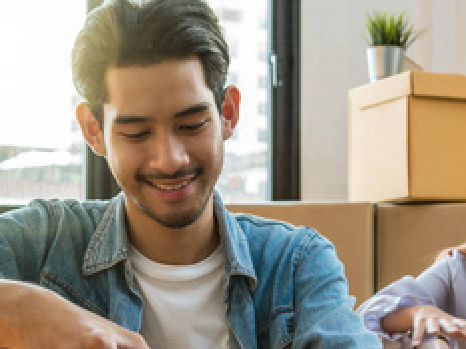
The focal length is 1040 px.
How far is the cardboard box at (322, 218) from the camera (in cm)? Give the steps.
Endpoints: (227, 205), (362, 303)
True size: about 37.7 cm
Apparent size = sqrt((362 - 227)^2 + (303 - 205)^2) = 167 px
Distance = focal length * true size / apparent size = 1040 * 37.7 / 167 = 234.8 cm
